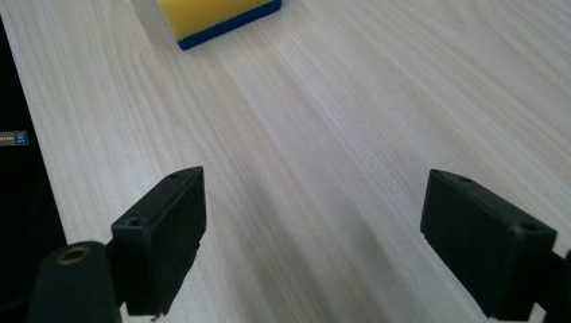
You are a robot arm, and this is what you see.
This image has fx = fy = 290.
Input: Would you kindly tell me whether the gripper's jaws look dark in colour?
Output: Yes, the gripper's jaws look black.
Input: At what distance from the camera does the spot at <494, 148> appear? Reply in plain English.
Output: 13.9 cm from the camera.
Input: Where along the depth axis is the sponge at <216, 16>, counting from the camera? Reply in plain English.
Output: I'd say 16.6 cm.
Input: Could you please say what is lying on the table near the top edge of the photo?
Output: A yellow and blue sponge
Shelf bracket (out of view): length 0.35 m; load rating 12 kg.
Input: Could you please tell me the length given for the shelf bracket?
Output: 0.35 m
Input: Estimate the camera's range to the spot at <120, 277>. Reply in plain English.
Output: It's roughly 6.2 cm from the lens.
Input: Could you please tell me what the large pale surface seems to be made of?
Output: Wood or wood-effect laminate
